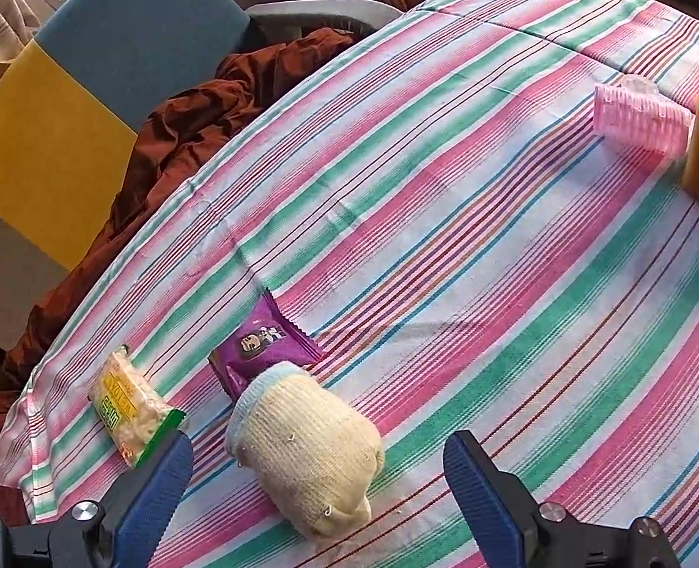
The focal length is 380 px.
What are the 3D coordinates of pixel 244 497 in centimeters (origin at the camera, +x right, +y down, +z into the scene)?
(-5.6, 11.6, 17.4)

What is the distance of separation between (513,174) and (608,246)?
0.233ft

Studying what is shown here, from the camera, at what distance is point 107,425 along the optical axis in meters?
0.22

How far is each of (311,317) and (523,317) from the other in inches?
4.57

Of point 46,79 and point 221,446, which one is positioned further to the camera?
point 46,79

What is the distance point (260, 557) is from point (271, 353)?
11.0 centimetres

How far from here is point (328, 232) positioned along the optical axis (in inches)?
9.54

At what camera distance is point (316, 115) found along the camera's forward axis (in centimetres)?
31.5

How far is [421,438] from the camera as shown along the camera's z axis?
15.7cm

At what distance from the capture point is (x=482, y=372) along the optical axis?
0.16 metres

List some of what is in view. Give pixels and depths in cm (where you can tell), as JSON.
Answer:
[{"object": "purple wrapper", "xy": [265, 346], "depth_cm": 18.4}, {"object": "yellow-green snack packet", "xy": [130, 410], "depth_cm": 21.7}, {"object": "rolled cream sock", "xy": [310, 447], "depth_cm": 13.2}, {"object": "ribbed pink roller", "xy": [638, 120]}]

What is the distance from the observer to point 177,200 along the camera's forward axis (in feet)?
1.16

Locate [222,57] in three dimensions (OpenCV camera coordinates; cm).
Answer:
(-26.9, -52.3, 70.6)

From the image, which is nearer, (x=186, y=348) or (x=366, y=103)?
(x=186, y=348)

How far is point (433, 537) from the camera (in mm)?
130

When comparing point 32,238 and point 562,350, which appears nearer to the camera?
point 562,350

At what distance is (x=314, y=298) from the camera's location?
0.22m

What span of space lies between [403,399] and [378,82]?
0.894ft
